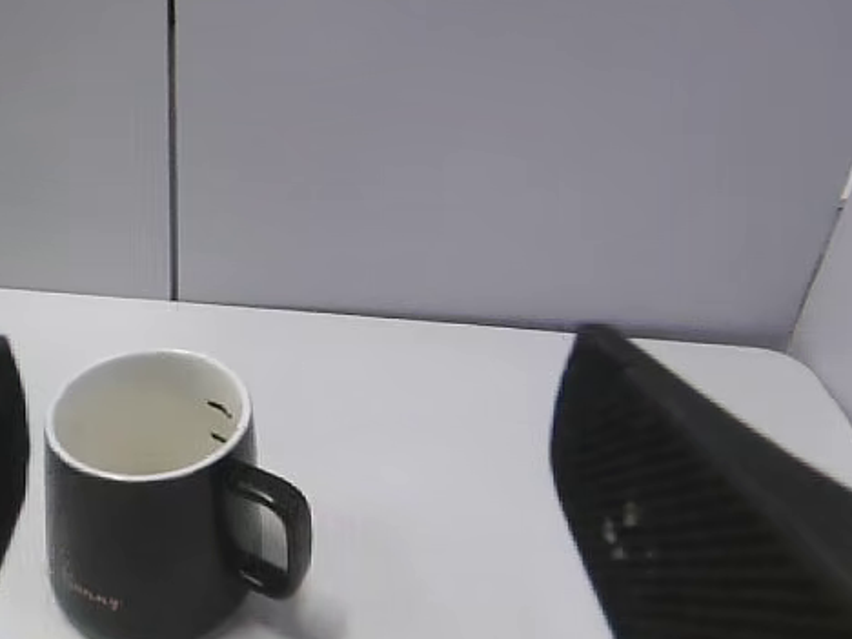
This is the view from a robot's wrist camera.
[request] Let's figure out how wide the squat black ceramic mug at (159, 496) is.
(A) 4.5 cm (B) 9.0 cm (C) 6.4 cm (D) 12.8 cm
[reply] (B)
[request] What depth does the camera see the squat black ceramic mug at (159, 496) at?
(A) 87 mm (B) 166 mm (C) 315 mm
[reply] (C)
